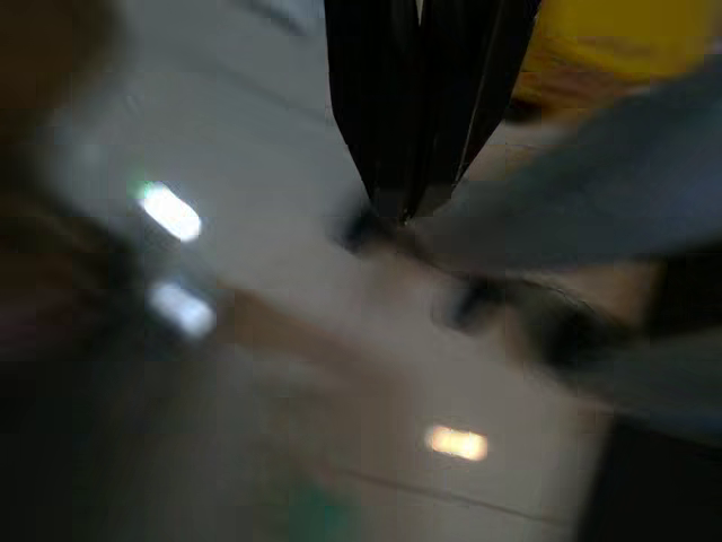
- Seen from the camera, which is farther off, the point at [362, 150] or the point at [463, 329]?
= point at [463, 329]
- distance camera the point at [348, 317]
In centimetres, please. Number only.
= 83.0
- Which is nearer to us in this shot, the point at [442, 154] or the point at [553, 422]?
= point at [442, 154]
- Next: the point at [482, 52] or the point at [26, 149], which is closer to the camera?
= point at [482, 52]
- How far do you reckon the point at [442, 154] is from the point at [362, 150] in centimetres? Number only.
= 1.4
